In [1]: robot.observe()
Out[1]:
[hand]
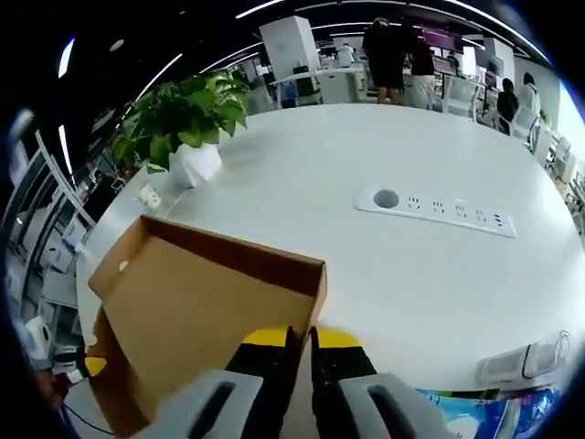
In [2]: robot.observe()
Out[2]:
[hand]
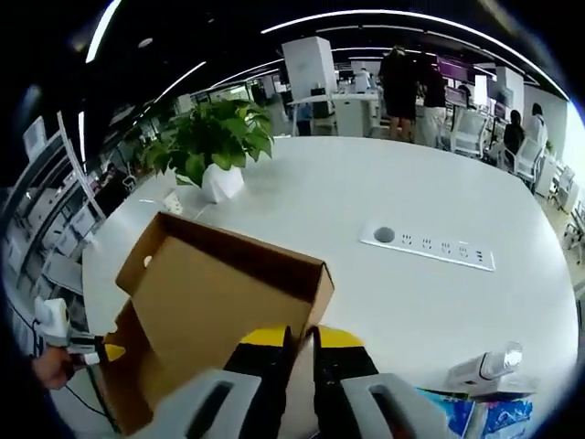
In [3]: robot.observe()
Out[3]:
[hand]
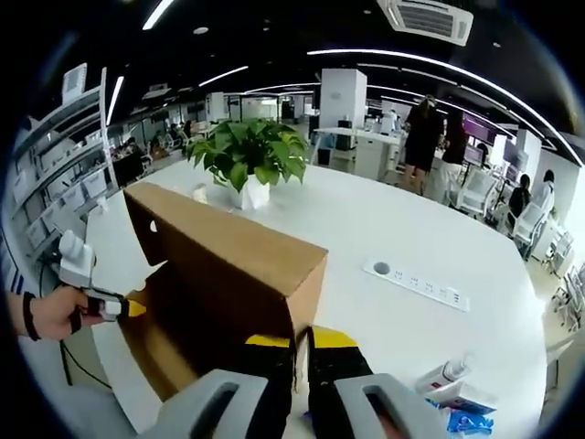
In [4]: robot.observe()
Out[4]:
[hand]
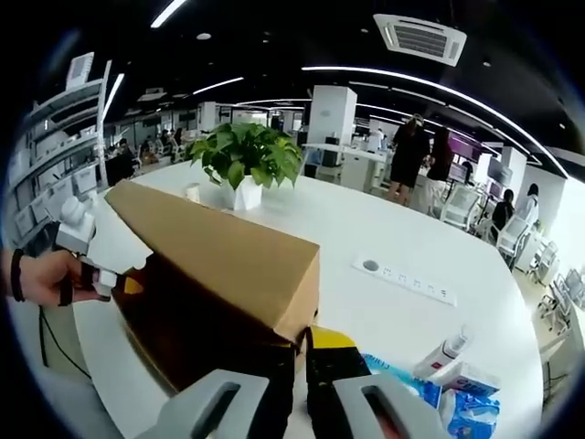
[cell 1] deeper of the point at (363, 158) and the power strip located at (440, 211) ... The point at (363, 158).
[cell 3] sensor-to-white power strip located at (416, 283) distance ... 38.1 centimetres.
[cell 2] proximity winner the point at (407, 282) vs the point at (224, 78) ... The point at (407, 282).
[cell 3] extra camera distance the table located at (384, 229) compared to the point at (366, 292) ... 18.8 centimetres.
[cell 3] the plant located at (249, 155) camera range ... 49.2 centimetres.
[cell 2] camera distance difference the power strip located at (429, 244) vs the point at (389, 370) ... 12.4 centimetres.
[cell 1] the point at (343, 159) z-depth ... 37.1 centimetres.
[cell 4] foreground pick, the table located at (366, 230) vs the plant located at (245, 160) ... The plant.
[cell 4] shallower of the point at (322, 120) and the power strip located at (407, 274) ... The power strip located at (407, 274).
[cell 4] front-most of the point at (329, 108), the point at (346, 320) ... The point at (346, 320).
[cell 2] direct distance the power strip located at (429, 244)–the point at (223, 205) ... 52.9 centimetres.
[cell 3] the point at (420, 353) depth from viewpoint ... 24.9 centimetres.
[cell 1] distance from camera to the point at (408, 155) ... 33.8 centimetres.
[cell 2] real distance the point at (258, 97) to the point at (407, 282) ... 631.3 centimetres.
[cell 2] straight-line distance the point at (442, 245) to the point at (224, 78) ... 673.2 centimetres.
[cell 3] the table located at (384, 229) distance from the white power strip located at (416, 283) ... 22.1 centimetres.
